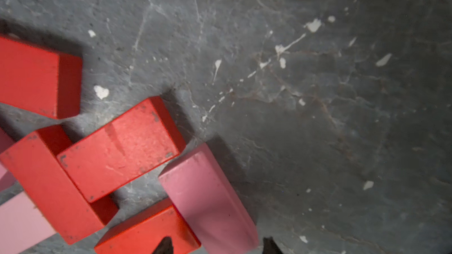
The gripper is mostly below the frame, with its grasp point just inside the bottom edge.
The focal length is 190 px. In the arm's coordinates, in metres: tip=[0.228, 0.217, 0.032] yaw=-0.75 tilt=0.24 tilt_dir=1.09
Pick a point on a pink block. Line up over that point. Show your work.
Pink block: at (207, 200)
Going straight down, the gripper lands at: (222, 235)
Gap right in the image ≈ -0.008 m
Gap up in the image ≈ 0.020 m
Image right, in the arm's axes = (cos(yaw), sin(yaw)) = (cos(-0.75), sin(-0.75)) = (0.732, -0.682)
Image up, in the arm's axes = (-sin(yaw), cos(yaw)) = (0.682, 0.732)
Move = gap right × image right + gap up × image up = -0.008 × (0.732, -0.682) + 0.020 × (0.682, 0.732) = (0.008, 0.020) m
New position = tip + move = (0.228, 0.217) + (0.008, 0.020) = (0.236, 0.237) m
Distance to move = √(0.008² + 0.020²) = 0.022 m
Lined up to begin with (within 0.02 m)? 0.022 ≥ 0.02, so no
